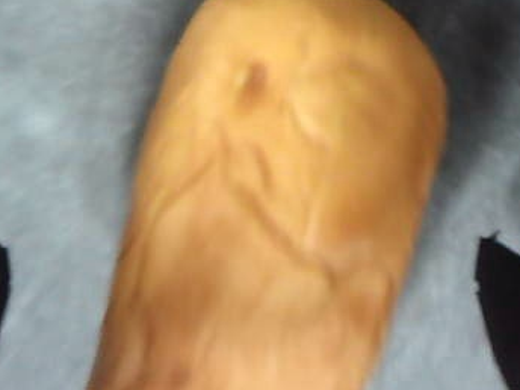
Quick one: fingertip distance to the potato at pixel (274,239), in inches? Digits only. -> 1.1
